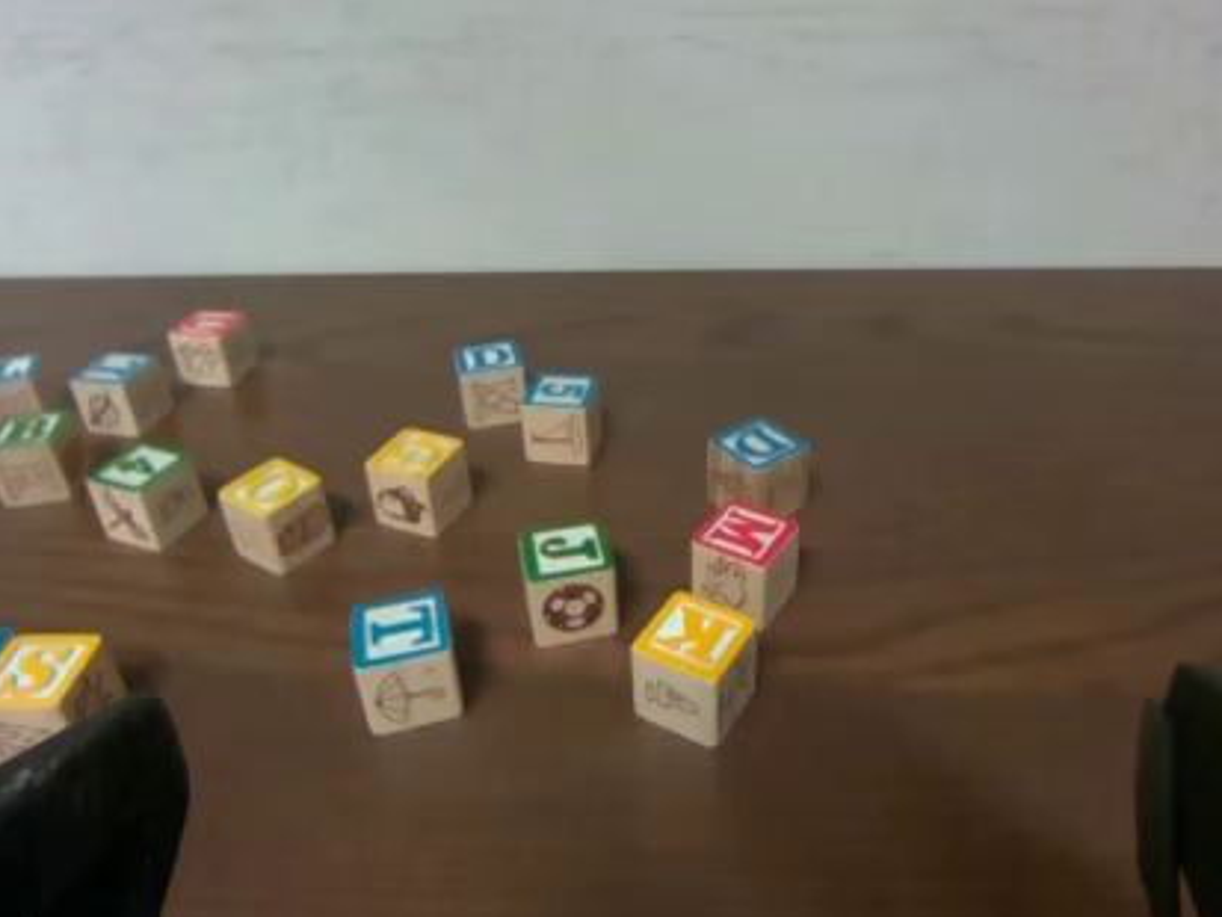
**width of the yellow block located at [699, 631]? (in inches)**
1.2 inches.

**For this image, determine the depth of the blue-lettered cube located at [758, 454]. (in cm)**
38.3 centimeters.

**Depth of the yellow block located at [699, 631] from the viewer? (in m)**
0.300 meters.

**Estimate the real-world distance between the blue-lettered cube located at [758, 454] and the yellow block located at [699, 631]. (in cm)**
10.2 centimeters.

